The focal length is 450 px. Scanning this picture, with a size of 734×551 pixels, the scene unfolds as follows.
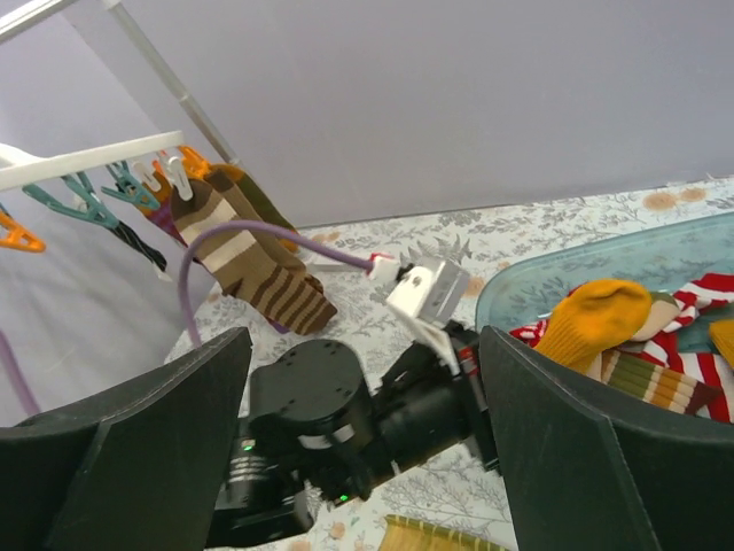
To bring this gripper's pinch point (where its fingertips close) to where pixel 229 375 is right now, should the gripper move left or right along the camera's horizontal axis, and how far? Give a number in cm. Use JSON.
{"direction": "left", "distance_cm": 3.8}

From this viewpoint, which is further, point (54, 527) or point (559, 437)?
point (559, 437)

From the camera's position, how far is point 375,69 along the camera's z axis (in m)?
0.69

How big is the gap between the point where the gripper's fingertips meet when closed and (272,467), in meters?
0.17

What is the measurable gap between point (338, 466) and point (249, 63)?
703 millimetres

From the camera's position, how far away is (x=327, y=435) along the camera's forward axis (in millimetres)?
246

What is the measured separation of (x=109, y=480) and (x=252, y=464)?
22.4 centimetres

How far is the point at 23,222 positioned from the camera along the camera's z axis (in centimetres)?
73.4

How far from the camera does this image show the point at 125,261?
0.87 m

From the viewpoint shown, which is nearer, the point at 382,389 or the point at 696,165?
the point at 382,389

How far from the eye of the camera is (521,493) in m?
0.11

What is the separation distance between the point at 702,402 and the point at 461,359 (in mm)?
278

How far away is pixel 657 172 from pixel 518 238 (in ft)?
0.71

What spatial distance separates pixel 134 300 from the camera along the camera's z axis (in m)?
0.89

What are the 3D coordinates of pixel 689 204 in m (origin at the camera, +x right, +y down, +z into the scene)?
(0.443, -0.104, 0.612)

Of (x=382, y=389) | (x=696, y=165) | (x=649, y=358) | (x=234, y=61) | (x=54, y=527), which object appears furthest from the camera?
(x=234, y=61)

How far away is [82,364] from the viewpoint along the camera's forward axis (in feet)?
2.62

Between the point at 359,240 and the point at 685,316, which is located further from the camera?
the point at 359,240

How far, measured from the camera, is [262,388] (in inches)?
9.94

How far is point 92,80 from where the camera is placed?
32.74 inches

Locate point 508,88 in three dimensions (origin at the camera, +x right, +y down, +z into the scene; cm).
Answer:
(20.2, -27.4, 64.1)

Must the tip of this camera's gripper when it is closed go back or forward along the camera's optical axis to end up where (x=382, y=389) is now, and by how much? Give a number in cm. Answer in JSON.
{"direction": "forward", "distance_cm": 16.8}

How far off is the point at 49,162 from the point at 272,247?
28.4 centimetres

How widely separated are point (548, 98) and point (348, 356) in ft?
1.80

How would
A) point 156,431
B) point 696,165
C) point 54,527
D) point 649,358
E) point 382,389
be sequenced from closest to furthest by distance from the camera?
point 54,527, point 156,431, point 382,389, point 649,358, point 696,165

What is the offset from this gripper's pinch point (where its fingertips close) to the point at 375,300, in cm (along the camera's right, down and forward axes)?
(1.5, 1.3, 60.1)

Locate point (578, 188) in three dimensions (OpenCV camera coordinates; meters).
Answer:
(0.341, -0.148, 0.724)
